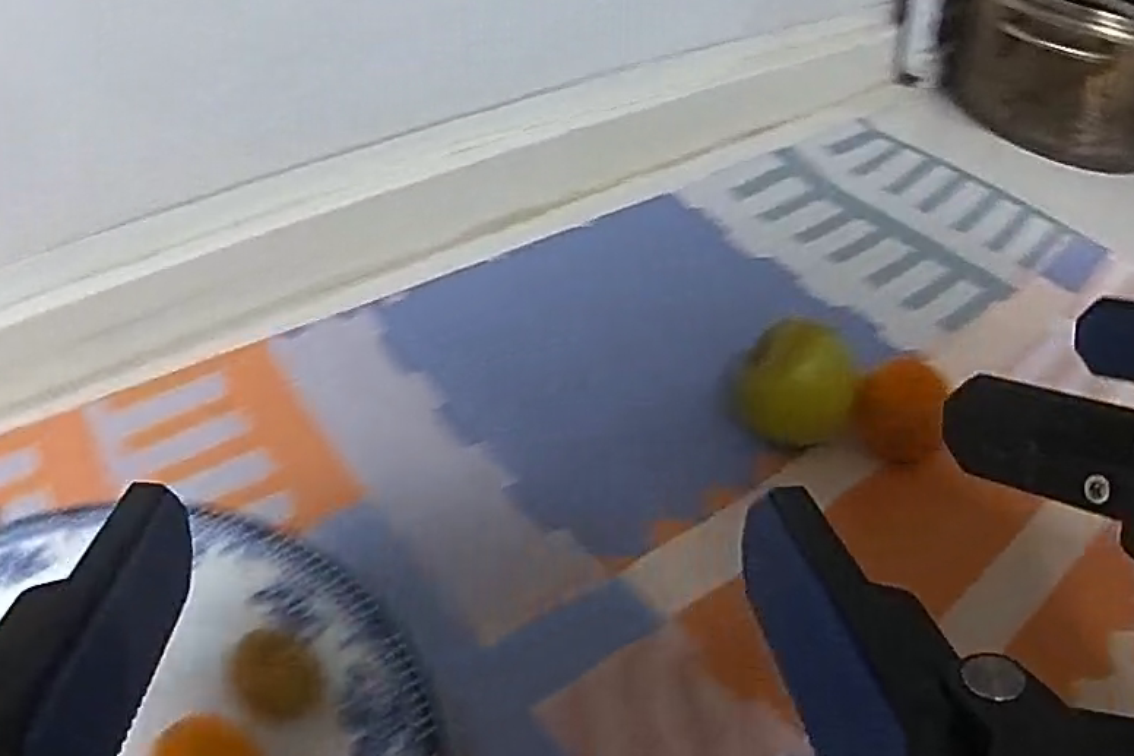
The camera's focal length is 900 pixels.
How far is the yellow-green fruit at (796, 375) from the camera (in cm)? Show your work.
Physical span ≈ 4.8 cm
Opposite edges: (776, 443), (814, 320)
Span in pixels = sqrt((814 - 776)^2 + (443 - 320)^2) = 129 px
Depth = focal length * physical span / span in pixels = 900 * 4.8 / 129 = 33.5 cm
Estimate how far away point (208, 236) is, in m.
0.396
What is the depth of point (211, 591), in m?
0.275
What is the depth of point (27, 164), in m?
0.339
